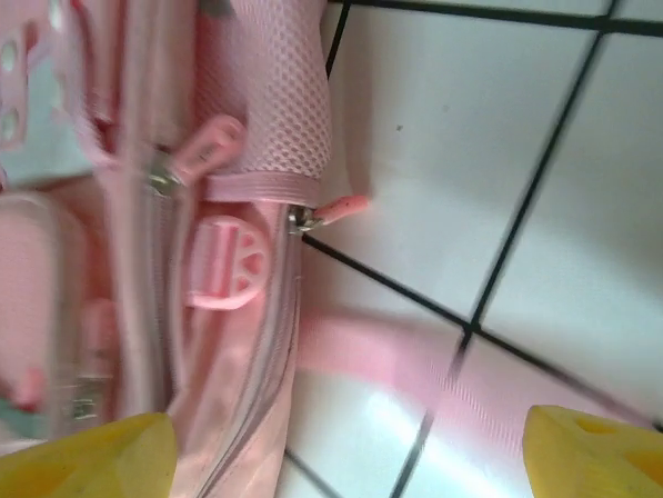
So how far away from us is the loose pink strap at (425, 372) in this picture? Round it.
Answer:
~0.16 m
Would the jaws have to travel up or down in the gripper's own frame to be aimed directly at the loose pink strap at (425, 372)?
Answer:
down
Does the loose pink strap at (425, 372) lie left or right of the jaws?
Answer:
right
